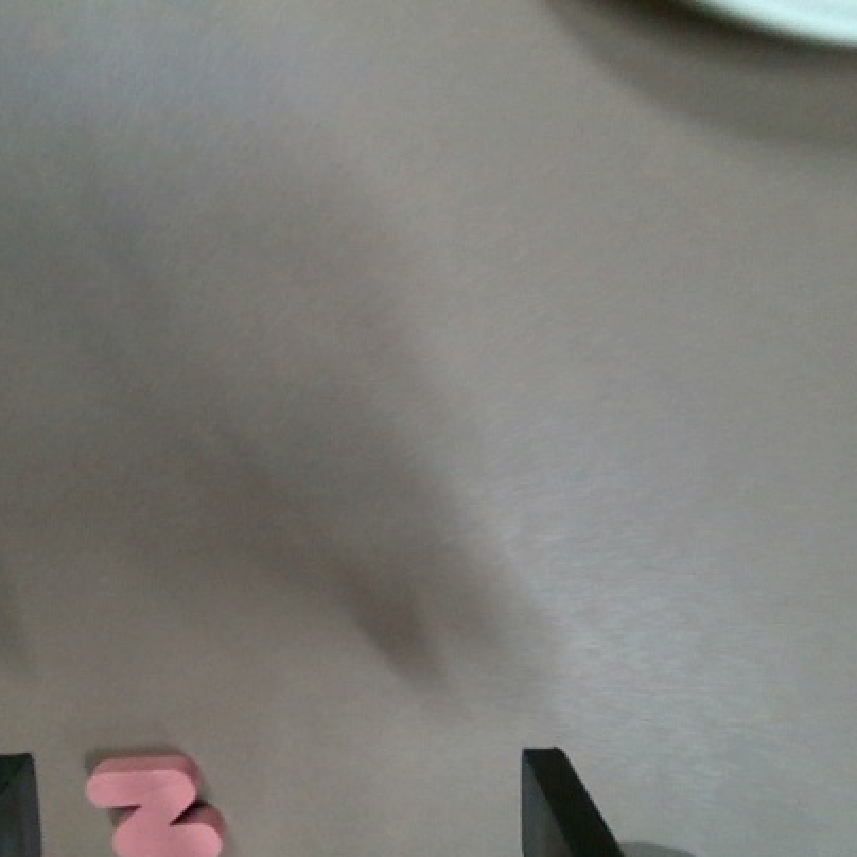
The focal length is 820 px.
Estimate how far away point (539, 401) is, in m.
0.185
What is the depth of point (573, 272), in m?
0.183
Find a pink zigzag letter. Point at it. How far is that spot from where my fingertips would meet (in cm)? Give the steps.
Where the fingertips would meet: at (281, 762), depth ≈ 16.4 cm
Pink zigzag letter: at (158, 821), depth ≈ 18.6 cm
Forward = object depth - fingertip depth = 18.6 - 16.4 = 2.2 cm
Right of the fingertips ≈ -3.0 cm
Down from the fingertips ≈ 2.2 cm
Distance = √(forward² + right² + down²) = √(2.2² + (-3.0)² + 2.2²) = 4.3 cm
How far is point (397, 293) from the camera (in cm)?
18.5
